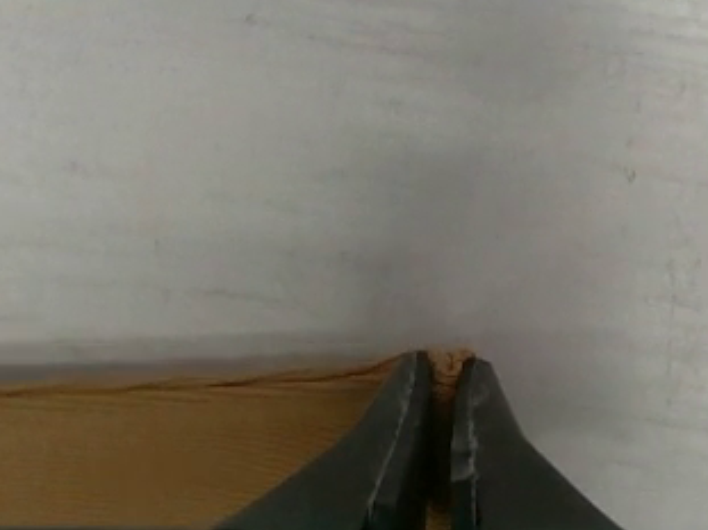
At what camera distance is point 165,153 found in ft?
0.52

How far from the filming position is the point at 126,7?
152mm

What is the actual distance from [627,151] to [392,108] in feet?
0.13

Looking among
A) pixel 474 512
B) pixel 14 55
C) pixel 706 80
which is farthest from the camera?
pixel 14 55

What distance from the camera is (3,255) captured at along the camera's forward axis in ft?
0.55

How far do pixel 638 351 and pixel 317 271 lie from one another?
0.06 metres

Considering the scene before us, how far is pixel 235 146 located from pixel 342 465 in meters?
0.07

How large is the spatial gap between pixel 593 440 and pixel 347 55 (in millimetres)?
80

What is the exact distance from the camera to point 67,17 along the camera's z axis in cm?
15.4

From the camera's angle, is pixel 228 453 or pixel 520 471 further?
pixel 228 453

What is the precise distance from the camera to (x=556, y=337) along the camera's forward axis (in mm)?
154

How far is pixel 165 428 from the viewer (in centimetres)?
17.1

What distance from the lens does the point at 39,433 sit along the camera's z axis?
176 mm

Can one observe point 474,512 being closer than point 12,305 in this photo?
Yes

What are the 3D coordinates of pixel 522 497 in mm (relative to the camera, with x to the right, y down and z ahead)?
(17, 23, 86)

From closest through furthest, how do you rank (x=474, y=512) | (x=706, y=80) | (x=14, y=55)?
(x=474, y=512) → (x=706, y=80) → (x=14, y=55)

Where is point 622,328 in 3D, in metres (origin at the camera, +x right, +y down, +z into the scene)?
(0.047, 0.011, 0.151)

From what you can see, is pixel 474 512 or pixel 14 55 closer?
pixel 474 512

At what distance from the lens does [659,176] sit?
143mm

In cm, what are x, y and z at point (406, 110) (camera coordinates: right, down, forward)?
(0.9, -2.5, 14.8)

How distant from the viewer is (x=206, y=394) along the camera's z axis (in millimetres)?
168

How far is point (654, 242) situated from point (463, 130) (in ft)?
0.12

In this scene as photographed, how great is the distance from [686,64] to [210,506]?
118 millimetres
